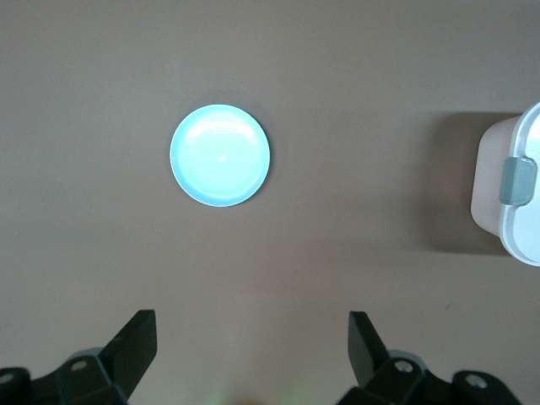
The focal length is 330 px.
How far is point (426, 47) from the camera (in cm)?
56.2
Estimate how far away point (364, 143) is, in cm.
59.5
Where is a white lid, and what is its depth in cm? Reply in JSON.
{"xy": [520, 218], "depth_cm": 44.7}
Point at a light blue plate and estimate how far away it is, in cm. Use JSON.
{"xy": [220, 149], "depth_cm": 60.7}
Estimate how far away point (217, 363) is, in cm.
68.3
